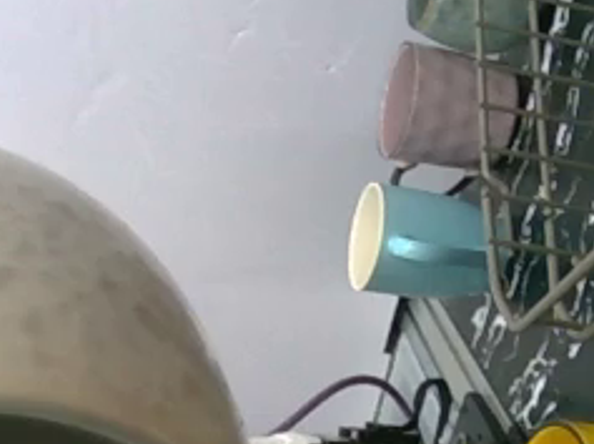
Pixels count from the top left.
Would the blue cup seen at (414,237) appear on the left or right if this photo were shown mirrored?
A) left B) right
A

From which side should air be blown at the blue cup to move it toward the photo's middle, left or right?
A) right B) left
A

